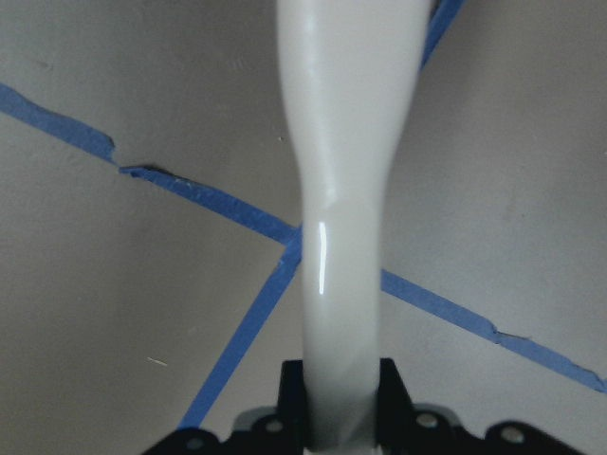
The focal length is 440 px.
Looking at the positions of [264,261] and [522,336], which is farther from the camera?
[522,336]

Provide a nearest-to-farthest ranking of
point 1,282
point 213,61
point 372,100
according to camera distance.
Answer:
point 372,100 < point 213,61 < point 1,282

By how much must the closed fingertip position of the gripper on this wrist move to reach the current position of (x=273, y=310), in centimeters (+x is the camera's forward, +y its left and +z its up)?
(4.5, 2.7, 2.0)

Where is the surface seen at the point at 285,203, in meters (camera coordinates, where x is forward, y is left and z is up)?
(0.182, 0.010, 0.009)

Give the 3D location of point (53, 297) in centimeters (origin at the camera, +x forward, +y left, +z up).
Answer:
(19.5, 11.4, -3.2)

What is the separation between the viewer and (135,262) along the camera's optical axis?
0.19 metres

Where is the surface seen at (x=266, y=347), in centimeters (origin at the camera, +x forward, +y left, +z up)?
(21.3, 2.1, -6.0)

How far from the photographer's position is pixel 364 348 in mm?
129

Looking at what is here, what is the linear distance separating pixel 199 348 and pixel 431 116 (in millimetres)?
148

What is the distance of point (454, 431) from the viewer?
0.11m

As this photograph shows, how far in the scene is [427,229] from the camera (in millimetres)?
191

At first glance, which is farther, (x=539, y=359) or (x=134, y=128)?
(x=539, y=359)

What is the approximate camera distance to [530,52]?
0.16 m

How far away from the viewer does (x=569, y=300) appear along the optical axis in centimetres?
21.2

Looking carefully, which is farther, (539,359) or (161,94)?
(539,359)

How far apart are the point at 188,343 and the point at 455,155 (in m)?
0.15

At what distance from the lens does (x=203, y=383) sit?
221 mm

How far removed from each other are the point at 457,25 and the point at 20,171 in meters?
0.17

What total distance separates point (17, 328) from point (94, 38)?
136mm

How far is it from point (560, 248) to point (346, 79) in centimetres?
14.3

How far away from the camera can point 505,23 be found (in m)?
0.16

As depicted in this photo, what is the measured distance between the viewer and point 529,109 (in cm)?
17.1

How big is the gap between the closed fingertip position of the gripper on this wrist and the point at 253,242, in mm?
69

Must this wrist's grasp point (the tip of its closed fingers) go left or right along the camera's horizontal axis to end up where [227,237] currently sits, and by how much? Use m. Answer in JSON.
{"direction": "left", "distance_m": 0.046}

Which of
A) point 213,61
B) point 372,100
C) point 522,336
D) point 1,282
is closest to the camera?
point 372,100

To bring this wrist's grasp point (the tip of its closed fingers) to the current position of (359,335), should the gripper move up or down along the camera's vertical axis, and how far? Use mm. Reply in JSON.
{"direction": "up", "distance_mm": 28}

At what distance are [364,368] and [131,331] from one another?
12.5cm
